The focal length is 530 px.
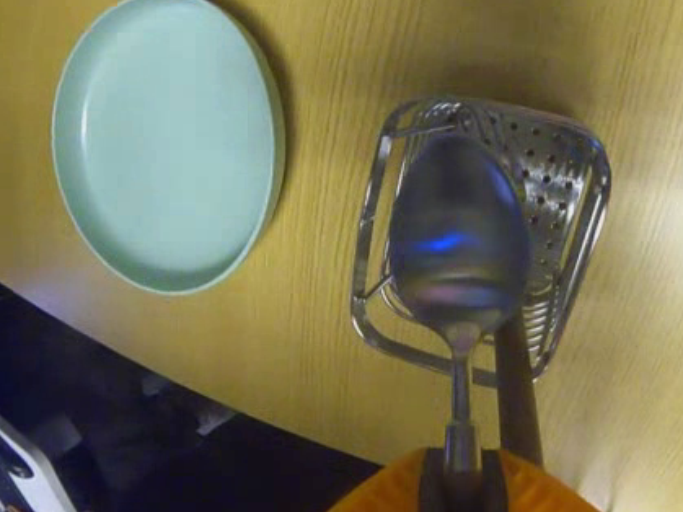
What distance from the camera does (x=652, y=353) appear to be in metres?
0.23

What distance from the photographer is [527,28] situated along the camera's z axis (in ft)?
0.72

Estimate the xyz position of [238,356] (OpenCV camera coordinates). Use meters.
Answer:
(-0.072, 0.077, 0.354)

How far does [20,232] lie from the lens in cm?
44.8

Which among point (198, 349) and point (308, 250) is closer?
point (308, 250)

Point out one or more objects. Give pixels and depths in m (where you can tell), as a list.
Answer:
- dark handle (517, 384): 0.138 m
- pale green plate (165, 139): 0.328 m
- metal spoon (458, 238): 0.135 m
- wire cutlery holder (553, 162)

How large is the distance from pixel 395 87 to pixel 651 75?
0.411 feet

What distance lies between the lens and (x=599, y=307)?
238mm

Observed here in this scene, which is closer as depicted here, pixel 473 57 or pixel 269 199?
pixel 473 57

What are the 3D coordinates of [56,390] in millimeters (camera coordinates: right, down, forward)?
(-603, 305, 955)

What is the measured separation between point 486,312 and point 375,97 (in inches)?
6.67

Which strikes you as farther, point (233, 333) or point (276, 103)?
point (233, 333)

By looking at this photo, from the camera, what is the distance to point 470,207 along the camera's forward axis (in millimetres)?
136

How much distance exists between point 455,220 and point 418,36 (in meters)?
0.16

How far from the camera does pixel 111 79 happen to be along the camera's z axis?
1.091 ft

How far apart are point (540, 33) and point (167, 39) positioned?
22.7 cm

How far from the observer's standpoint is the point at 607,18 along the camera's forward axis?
0.20m

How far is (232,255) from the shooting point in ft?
1.04
